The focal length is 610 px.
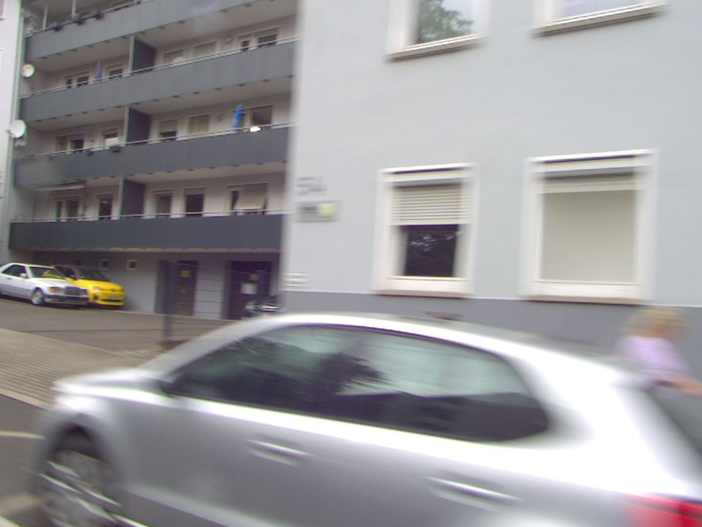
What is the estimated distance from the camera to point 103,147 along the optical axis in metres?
26.8

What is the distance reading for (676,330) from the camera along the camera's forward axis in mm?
4779

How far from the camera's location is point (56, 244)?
25.4 m

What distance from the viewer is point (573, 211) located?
1061 cm

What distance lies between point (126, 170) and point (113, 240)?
8.89 feet

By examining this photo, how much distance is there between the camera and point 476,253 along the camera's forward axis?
23.2 feet

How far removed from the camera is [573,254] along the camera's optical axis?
11337mm

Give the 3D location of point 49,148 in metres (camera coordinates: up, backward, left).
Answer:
(5.21, -28.46, 14.20)

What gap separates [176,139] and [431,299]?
57.9 feet

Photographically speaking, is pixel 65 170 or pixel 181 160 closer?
pixel 181 160

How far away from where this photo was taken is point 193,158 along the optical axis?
21.9 meters

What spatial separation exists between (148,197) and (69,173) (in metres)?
3.63

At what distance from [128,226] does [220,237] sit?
4.68 metres

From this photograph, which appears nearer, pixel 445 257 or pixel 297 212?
pixel 297 212

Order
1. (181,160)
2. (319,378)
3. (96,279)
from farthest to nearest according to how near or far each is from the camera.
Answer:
(96,279) > (181,160) > (319,378)

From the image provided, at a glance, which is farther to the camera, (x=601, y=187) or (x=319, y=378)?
(x=601, y=187)

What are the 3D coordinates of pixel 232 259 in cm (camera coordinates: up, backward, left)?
(13, -2241, 437)

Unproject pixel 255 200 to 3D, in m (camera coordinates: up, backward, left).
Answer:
(2.17, -22.01, 3.45)

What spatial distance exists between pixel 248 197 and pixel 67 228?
8.61 meters

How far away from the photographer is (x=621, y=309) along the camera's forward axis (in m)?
6.25

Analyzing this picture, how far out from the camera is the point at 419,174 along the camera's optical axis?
7593 mm

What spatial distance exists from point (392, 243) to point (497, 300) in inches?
62.1

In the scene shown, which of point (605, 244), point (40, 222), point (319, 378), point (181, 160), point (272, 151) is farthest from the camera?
point (40, 222)
